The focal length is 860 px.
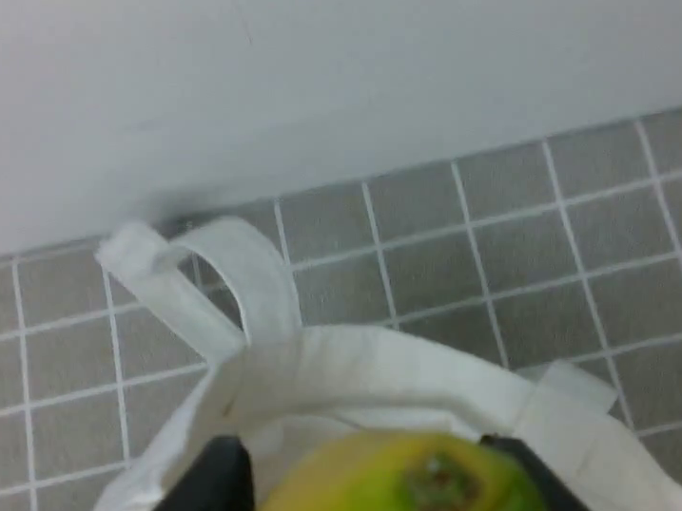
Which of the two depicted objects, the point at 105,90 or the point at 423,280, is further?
the point at 423,280

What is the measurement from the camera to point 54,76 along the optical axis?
13.18 inches

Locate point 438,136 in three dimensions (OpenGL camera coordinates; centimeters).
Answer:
(4.8, 5.9, -42.9)

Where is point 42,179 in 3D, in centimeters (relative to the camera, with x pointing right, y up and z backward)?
(-13.9, 3.5, -40.3)

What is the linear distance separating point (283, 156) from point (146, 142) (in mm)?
67

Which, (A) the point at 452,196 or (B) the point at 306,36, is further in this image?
(A) the point at 452,196

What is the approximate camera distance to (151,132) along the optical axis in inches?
14.97

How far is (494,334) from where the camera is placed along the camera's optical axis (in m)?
0.424

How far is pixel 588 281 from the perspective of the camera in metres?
0.427

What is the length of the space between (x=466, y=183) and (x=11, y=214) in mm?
231

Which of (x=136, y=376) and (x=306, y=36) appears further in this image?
(x=136, y=376)

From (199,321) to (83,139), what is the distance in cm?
11.3

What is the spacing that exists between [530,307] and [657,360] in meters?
0.064

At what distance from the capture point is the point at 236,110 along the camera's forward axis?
1.231ft

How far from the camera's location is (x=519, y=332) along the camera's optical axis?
1.386ft

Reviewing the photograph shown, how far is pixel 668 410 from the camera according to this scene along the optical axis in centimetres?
39.8

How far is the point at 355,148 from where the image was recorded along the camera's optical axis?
425 millimetres

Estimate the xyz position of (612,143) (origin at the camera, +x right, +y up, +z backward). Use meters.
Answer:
(0.141, 0.058, -0.450)

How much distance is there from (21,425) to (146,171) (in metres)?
0.147

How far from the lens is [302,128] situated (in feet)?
1.306

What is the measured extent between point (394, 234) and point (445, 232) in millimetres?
27
